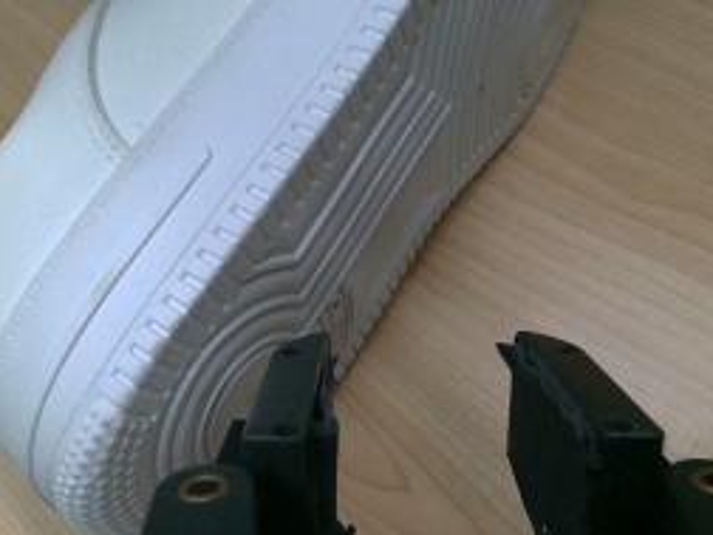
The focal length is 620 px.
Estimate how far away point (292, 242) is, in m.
0.13
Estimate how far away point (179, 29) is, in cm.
13.6
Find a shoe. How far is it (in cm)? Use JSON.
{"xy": [196, 208], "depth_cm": 11.8}
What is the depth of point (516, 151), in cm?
21.8
